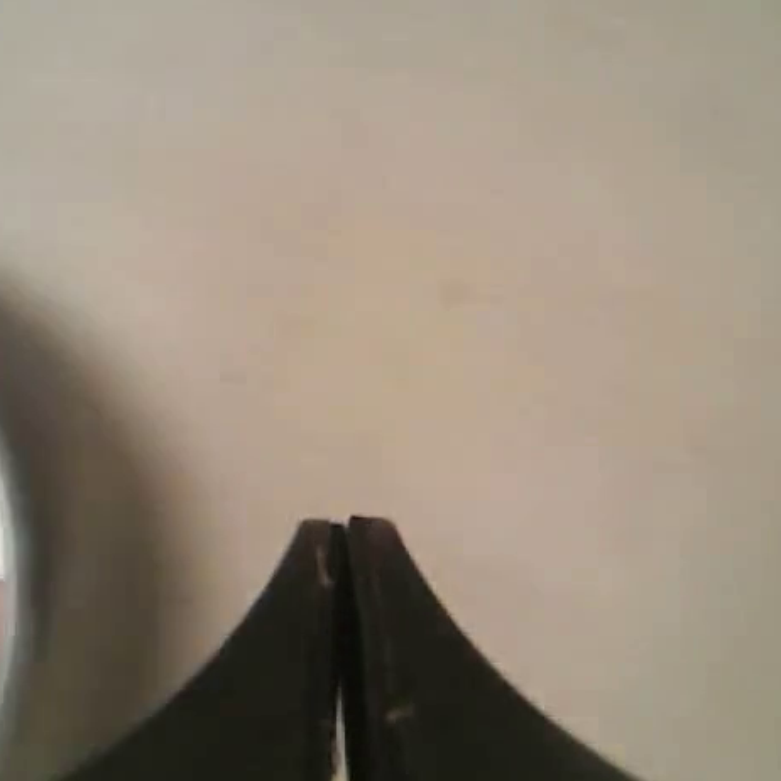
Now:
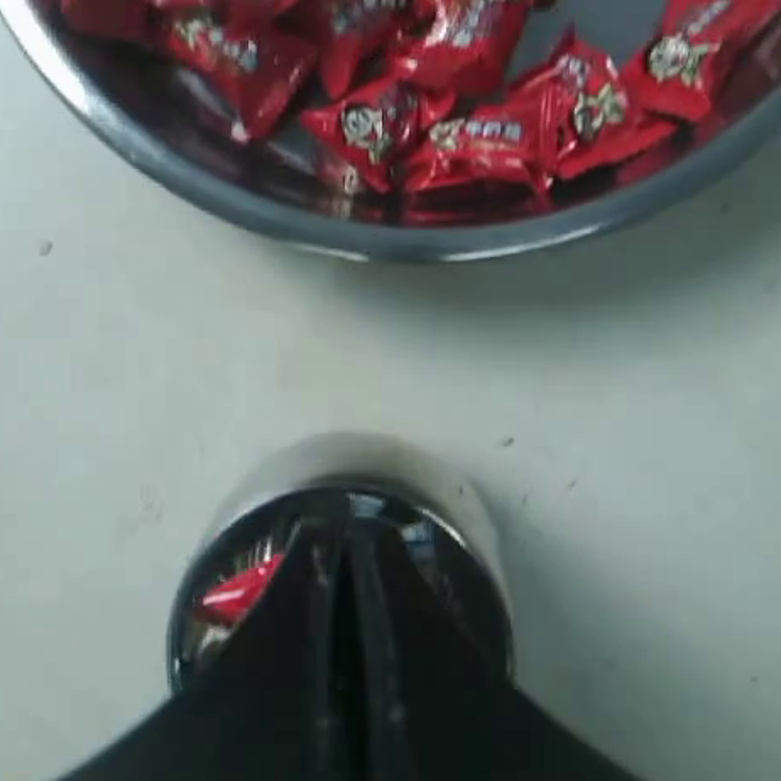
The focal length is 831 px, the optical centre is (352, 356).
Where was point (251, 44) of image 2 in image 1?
out of view
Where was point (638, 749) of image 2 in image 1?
out of view
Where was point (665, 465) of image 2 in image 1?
out of view
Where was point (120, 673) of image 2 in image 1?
out of view
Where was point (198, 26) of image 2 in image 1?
out of view
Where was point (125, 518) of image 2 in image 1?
out of view
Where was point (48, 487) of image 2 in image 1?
out of view
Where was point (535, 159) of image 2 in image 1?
out of view
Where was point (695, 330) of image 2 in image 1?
out of view
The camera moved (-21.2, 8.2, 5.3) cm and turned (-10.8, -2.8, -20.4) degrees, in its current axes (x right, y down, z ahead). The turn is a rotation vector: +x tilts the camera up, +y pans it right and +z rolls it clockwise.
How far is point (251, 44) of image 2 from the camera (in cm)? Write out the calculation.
Same point in image 1: out of view, so can't triangulate
Depth by eye ≈ 21.6 cm
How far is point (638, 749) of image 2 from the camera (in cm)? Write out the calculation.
Same point in image 1: out of view, so can't triangulate
Depth by eye ≈ 23.1 cm
